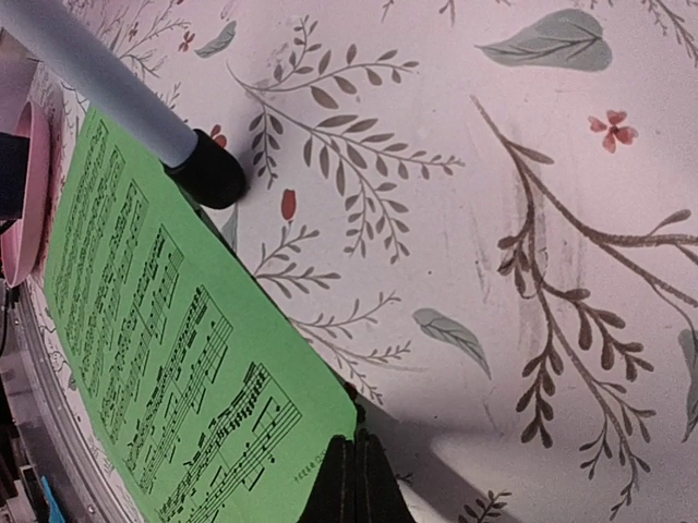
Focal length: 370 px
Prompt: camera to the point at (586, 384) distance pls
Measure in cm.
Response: 7.1 cm

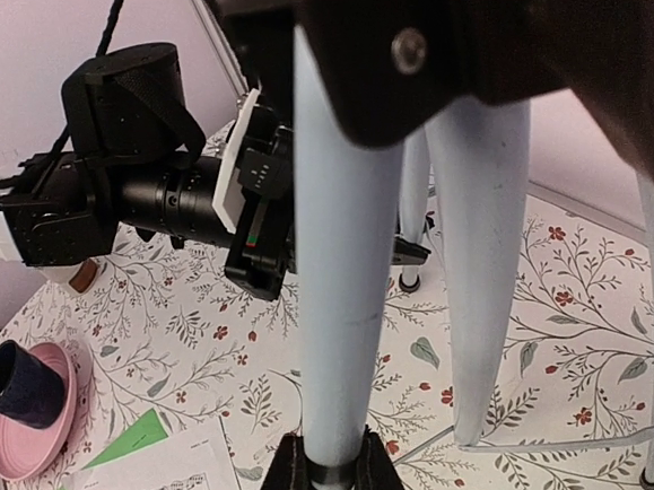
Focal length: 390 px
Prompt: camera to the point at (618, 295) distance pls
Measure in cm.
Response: 27.3 cm

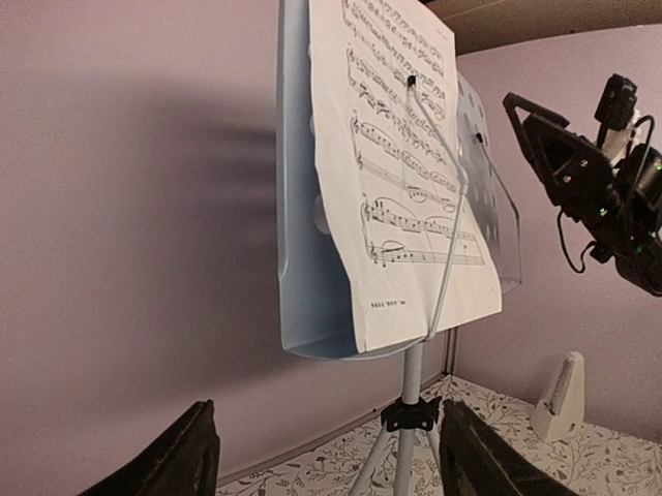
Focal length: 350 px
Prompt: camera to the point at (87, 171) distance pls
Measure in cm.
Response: 41.1 cm

